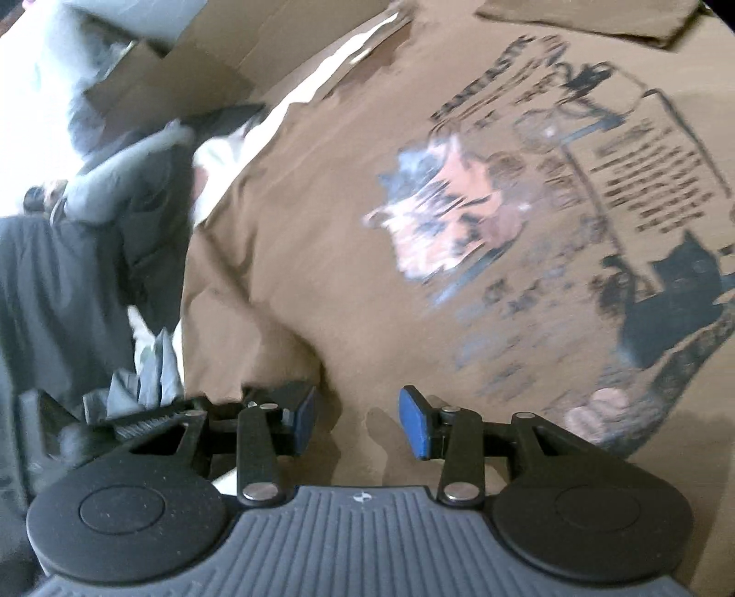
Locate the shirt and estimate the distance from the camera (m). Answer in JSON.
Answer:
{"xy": [322, 239], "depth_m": 0.262}

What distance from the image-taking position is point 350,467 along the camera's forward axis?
7.75 inches

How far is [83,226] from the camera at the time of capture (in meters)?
0.442

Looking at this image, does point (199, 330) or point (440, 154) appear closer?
point (440, 154)

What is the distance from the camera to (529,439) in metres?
0.073

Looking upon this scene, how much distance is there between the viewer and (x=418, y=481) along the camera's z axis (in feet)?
0.554

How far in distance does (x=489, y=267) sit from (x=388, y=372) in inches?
3.27

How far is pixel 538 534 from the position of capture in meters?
0.041

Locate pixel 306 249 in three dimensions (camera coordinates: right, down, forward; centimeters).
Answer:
(-4.7, -5.0, 27.0)

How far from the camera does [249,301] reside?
29.6 centimetres

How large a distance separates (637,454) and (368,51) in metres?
0.422

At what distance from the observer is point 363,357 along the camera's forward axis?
21.1 centimetres

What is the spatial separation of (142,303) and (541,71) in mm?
568

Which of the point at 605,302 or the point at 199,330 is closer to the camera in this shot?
the point at 605,302

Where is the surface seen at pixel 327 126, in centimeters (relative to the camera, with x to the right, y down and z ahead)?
(-3.7, -18.5, 30.4)

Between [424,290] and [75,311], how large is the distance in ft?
1.841

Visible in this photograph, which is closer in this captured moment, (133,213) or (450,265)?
(450,265)

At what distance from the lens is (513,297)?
0.529 ft
